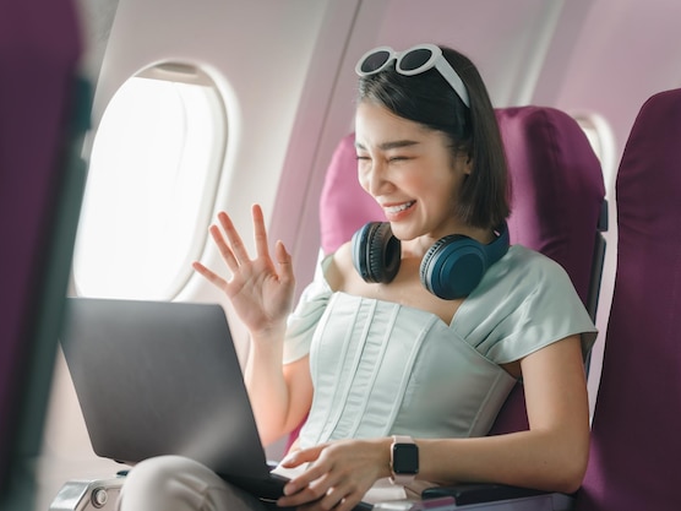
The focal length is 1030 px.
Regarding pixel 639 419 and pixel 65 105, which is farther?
pixel 639 419

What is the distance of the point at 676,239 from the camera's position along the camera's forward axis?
75.7 inches

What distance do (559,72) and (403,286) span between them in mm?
1718

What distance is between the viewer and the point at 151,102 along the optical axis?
2874 millimetres

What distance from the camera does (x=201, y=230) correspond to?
2871mm

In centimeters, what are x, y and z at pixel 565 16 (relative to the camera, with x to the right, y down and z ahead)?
(76, -81, 350)

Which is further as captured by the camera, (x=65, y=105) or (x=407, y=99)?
(x=407, y=99)

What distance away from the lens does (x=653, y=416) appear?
6.23ft

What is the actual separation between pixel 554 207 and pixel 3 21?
5.85 feet

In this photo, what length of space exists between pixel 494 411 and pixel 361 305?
0.34 m

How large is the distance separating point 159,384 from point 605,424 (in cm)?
90

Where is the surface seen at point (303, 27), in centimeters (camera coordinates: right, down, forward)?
(-10, -62, 282)

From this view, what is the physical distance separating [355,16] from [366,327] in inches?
45.3

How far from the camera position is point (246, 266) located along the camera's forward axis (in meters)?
2.15

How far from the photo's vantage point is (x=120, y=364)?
1.59 m

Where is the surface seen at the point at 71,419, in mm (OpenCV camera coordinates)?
(-704, 430, 2684)

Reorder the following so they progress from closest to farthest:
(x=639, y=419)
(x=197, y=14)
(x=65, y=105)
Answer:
(x=65, y=105), (x=639, y=419), (x=197, y=14)

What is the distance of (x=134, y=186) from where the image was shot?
2967 millimetres

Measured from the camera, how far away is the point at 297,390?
2.27 metres

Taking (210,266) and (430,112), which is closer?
(430,112)

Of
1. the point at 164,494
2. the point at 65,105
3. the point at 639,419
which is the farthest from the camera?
the point at 639,419

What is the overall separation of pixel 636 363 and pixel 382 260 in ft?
1.73

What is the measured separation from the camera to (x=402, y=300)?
6.90ft
